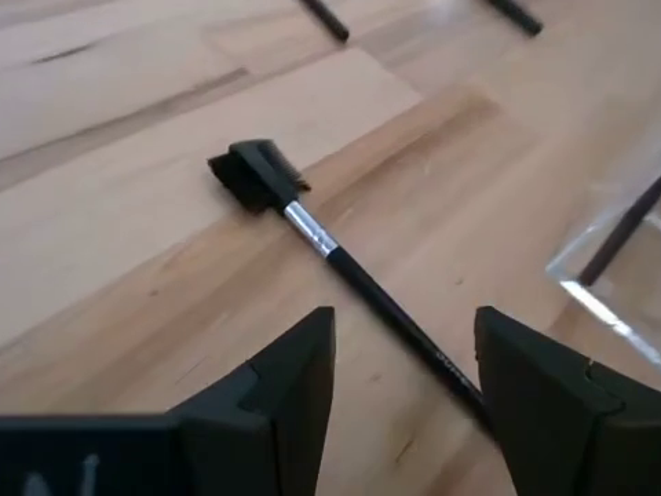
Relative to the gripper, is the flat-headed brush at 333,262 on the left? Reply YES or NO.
YES

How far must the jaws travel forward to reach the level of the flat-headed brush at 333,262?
1 inch

